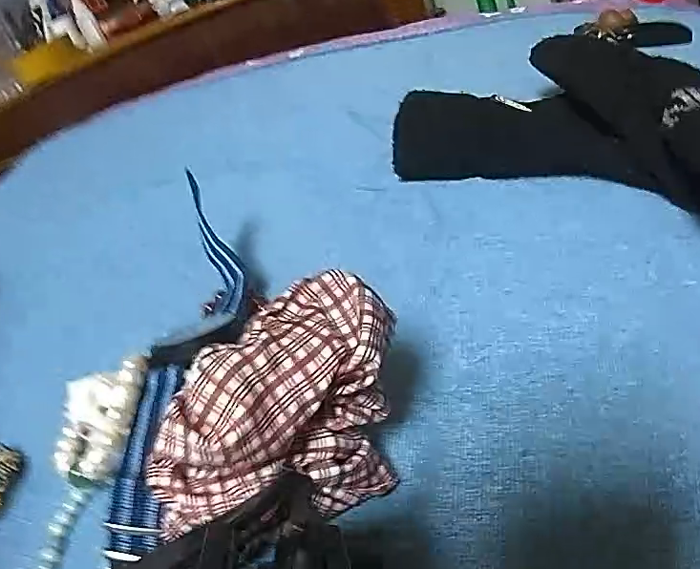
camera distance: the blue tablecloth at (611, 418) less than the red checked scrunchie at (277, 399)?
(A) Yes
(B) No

B

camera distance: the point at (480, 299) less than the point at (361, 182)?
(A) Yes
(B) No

A

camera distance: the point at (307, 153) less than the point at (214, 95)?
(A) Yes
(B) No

A

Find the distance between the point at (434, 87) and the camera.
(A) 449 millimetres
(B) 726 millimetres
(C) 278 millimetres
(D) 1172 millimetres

A

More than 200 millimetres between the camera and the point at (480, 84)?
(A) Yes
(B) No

A

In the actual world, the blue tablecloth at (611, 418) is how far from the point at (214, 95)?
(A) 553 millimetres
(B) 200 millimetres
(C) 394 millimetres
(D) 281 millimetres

A

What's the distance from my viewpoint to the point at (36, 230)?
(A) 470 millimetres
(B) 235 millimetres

A

